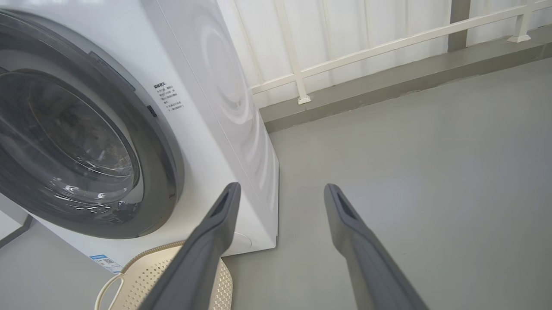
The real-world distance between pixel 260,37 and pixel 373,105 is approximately 662 mm.
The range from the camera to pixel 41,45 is 261 mm.
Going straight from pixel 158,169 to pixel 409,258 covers 534 mm.
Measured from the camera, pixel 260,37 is 1029 mm away.
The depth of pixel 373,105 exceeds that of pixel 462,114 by 301 mm.
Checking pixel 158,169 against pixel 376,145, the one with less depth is pixel 158,169.
